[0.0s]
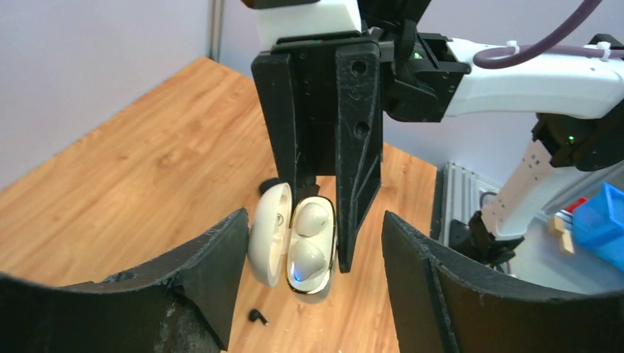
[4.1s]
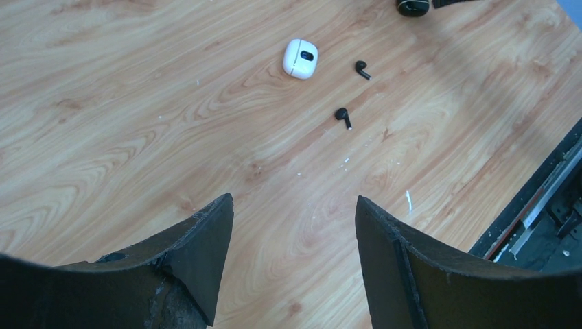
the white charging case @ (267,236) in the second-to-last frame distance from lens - 14.3 cm
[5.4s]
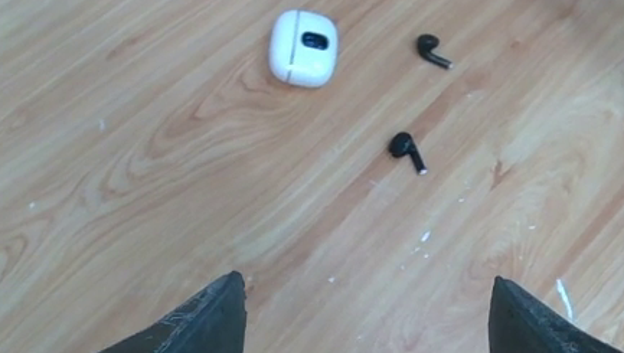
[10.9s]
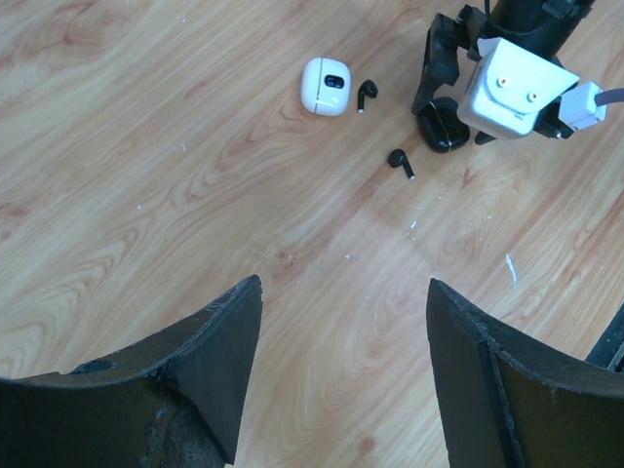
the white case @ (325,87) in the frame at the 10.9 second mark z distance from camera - 38.2 cm
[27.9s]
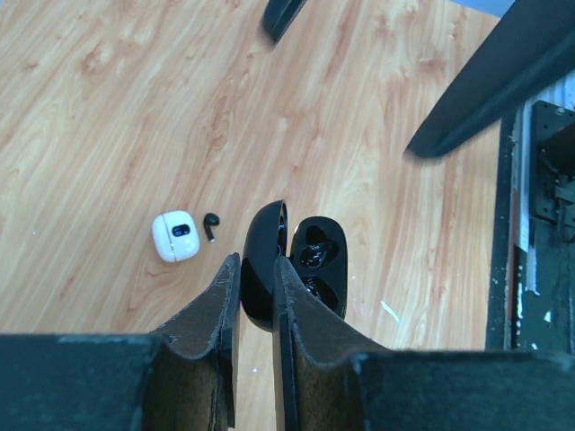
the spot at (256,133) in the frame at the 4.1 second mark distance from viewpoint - 38.3 cm
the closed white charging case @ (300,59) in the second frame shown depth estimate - 39.4 cm
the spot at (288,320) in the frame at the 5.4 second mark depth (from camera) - 38.0 cm
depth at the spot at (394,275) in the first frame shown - 12.3 cm
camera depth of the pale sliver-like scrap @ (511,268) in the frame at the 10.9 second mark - 39.3 cm
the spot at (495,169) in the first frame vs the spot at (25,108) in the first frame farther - the spot at (495,169) in the first frame
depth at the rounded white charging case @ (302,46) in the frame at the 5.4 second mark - 42.3 cm
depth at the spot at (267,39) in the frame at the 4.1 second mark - 41.5 cm
